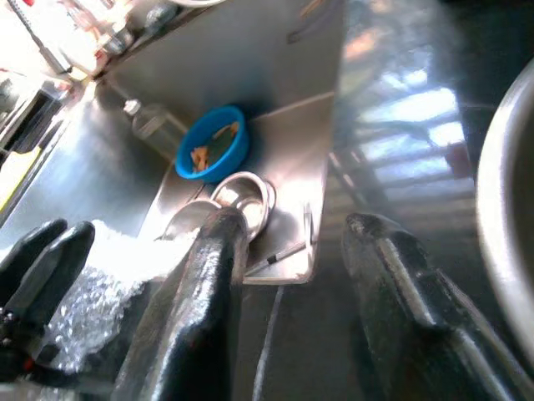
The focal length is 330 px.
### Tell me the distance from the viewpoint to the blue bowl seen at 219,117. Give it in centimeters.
64.2 centimeters

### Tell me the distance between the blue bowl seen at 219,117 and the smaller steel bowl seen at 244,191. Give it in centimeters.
19.4 centimeters

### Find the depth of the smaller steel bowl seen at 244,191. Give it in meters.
0.526 meters

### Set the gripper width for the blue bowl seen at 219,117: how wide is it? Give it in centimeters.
15.2 centimeters

